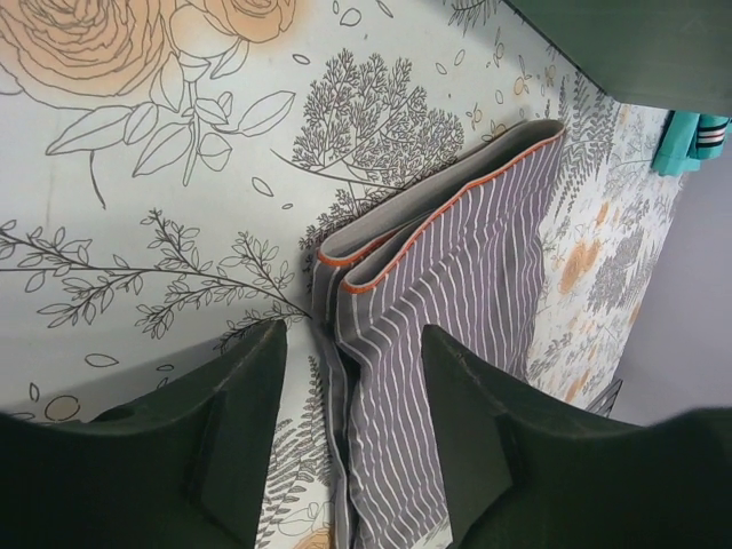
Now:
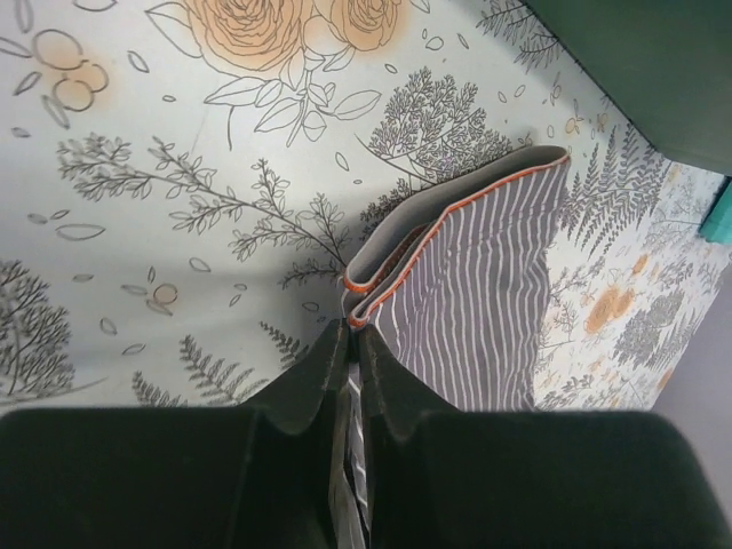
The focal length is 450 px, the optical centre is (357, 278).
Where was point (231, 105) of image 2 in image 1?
[89, 150]
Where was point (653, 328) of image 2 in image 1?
[620, 271]
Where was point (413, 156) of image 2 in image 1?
[349, 159]
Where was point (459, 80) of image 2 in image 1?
[388, 58]
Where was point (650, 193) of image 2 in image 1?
[604, 140]
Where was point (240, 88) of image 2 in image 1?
[97, 124]
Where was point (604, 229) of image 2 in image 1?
[565, 188]
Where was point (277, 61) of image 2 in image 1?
[142, 77]
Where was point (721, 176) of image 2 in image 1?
[666, 110]
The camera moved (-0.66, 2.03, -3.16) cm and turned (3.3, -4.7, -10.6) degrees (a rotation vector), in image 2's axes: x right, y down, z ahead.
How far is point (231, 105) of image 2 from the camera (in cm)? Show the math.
In image 1: (89, 150)
Lens distortion: small
With the camera's turn undone = (89, 150) rotated by (-3.3, 4.7, 10.6) degrees = (164, 141)
Parallax in x = 164 - 231 = -67 px
Pixels from centre = 164 - 357 = -193 px
Depth = (focal length * move right - pixels from centre * move ahead) / parallax = (450 * (-0.66) - (-193) * (-3.16)) / (-67) = (-297 - 609.88) / (-67) = -906.88 / (-67) = 13.5 cm
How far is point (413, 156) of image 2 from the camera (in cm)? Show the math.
In image 1: (349, 159)
Lens distortion: small
With the camera's turn undone = (349, 159) rotated by (-3.3, 4.7, 10.6) degrees = (405, 190)
Parallax in y = 190 - 156 = 34 px
Pixels from centre = 190 - 278 = -88 px
Depth = (focal length * move down - pixels from centre * move ahead) / parallax = (450 * 2.03 - (-88) * (-3.16)) / 34 = (913.5 - 278.08) / 34 = 635.42 / 34 = 18.7 cm
